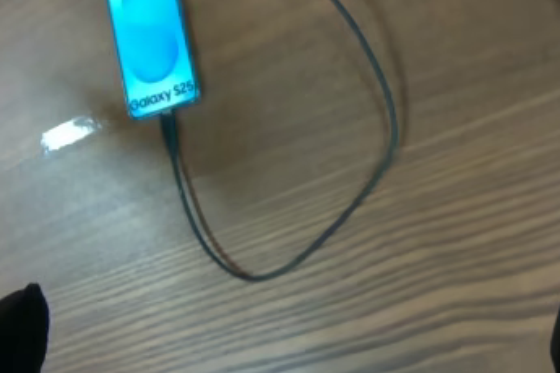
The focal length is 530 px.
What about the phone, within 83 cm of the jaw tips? Yes
